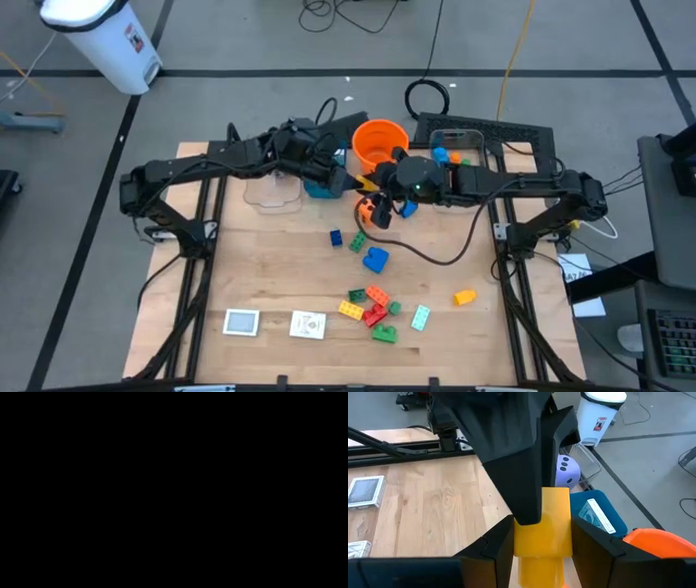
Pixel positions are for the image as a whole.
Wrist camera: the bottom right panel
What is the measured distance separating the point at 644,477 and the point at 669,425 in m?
1.656

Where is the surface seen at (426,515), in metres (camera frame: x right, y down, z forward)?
(-0.232, 0.059, 0.416)

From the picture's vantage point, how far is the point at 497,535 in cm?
7.5

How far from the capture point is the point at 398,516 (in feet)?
1.332

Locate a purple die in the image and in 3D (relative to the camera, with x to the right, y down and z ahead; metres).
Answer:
(568, 470), at (0.117, -0.051, 0.452)

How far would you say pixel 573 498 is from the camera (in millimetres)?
436

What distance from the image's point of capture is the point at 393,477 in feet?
1.565

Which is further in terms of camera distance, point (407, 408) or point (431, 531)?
point (407, 408)

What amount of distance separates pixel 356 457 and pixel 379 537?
286 mm

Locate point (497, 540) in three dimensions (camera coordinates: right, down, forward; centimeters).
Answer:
(-1.0, 2.0, 7.0)

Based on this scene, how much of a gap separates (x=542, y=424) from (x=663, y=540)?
12.88 inches

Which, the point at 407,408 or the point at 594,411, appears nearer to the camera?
the point at 594,411

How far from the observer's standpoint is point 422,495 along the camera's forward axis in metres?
0.451

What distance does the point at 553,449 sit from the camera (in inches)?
4.30

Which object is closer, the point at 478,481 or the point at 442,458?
the point at 478,481

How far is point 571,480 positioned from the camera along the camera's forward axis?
0.465 metres

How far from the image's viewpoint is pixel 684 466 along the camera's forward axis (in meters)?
2.124

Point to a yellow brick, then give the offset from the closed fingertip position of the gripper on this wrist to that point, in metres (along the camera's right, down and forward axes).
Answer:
[545, 522], offset (0.001, -0.001, -0.015)
